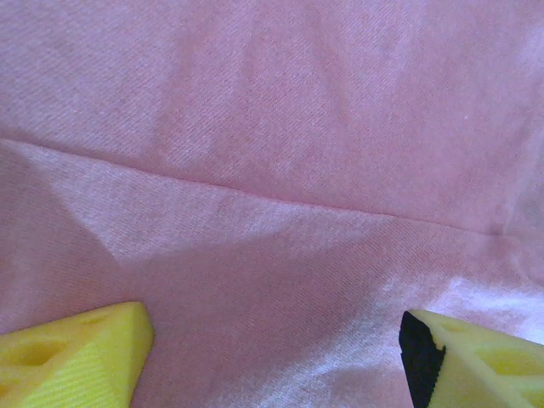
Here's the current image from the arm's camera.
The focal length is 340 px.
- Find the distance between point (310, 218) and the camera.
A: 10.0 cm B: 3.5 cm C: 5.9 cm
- A
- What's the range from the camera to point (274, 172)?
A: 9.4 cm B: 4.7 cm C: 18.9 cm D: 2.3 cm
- A
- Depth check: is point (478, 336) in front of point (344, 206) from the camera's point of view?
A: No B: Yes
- B
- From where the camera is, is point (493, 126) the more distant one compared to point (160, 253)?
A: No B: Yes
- B
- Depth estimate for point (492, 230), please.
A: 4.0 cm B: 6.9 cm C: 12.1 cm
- C
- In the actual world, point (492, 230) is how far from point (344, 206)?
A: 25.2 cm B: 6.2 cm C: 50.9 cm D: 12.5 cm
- B
